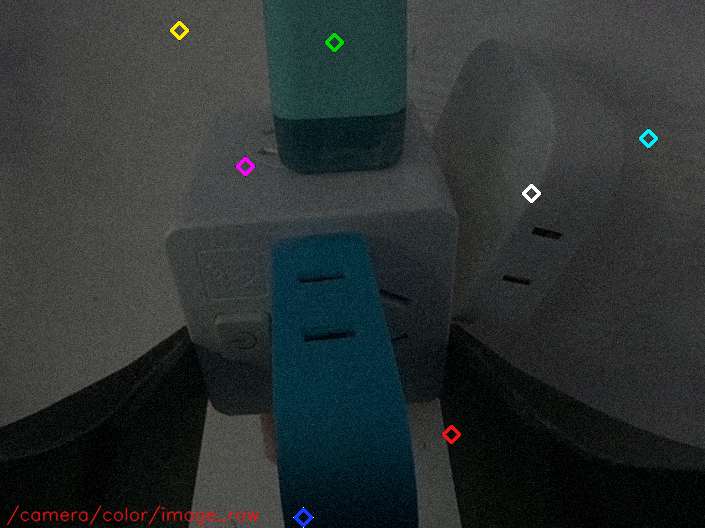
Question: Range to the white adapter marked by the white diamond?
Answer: roughly 11.7cm

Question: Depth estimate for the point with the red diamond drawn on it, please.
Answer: roughly 13.2cm

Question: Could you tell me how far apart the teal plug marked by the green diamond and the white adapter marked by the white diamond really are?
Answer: roughly 5.1cm

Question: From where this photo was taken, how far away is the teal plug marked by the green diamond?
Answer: roughly 10.3cm

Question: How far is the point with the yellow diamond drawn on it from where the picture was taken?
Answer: roughly 24.9cm

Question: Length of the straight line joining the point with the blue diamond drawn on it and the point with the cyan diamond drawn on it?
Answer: roughly 13.0cm

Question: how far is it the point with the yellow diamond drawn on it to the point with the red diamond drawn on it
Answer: roughly 21.4cm

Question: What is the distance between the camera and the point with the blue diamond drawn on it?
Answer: roughly 7.7cm

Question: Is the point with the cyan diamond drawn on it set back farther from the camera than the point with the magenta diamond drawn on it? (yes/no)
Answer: yes

